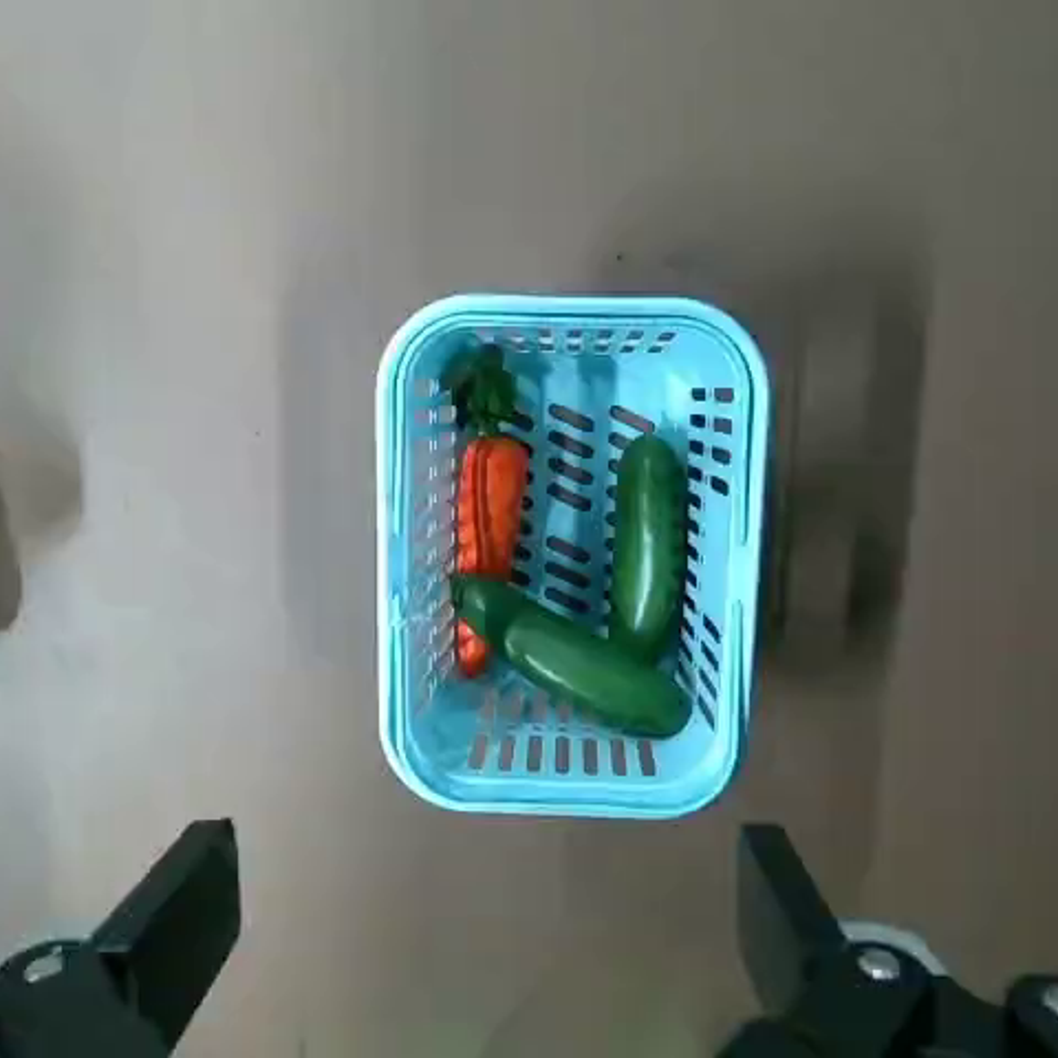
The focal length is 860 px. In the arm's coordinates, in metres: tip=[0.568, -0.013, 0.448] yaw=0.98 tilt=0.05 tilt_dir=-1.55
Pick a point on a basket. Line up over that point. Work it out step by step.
Basket: at (574, 554)
Going straight down, the gripper lands at: (557, 519)
Offset right in the picture: about 0.011 m
Offset up in the picture: about -0.025 m
Picture right, in the arm's axes = (cos(yaw), sin(yaw)) = (cos(0.98), sin(0.98)) = (0.557, 0.830)
Picture up, in the arm's axes = (-sin(yaw), cos(yaw)) = (-0.830, 0.557)
Move = offset right * picture right + offset up * picture up = 0.011 * (0.557, 0.830) + (-0.025) * (-0.830, 0.557) = (0.027, -0.005) m
Goal = tip + move = (0.568, -0.013) + (0.027, -0.005) = (0.595, -0.018) m
Length of the move = sqrt(0.027^2 + (-0.005)^2) = 0.027 m
Lined up before moving (within 0.02 m)? 0.027 >= 0.02, so no
